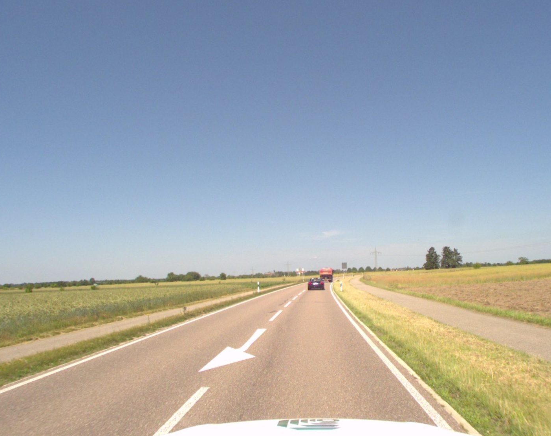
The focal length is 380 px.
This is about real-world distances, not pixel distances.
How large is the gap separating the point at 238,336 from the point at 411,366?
4805 millimetres

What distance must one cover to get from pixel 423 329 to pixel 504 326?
3812 mm

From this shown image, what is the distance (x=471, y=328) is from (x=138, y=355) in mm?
9825

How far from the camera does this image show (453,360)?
5877mm

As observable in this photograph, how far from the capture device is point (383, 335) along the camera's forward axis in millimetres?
9207

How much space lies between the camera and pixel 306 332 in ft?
32.0

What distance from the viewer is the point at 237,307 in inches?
727

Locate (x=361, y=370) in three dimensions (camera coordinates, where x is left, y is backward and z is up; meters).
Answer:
(-1.38, -5.71, -2.39)

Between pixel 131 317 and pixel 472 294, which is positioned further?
pixel 472 294

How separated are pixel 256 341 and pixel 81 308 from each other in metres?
14.4

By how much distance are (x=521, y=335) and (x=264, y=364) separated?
7.94 meters

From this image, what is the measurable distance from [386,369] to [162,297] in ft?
84.2

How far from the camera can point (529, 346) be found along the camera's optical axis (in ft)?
27.1

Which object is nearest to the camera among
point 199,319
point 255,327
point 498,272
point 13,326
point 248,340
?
point 248,340

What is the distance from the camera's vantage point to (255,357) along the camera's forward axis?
6889 millimetres

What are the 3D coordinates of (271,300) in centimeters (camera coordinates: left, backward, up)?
(23, -2349, -514)

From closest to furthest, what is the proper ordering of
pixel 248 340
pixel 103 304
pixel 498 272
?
1. pixel 248 340
2. pixel 103 304
3. pixel 498 272

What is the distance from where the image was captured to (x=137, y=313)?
22887 millimetres

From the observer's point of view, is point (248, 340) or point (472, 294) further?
point (472, 294)

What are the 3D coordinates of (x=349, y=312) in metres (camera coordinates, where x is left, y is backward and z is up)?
(-3.05, -15.06, -3.82)

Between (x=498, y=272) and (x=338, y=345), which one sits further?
(x=498, y=272)

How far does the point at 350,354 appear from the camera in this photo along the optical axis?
6.90m

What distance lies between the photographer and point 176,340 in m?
9.23
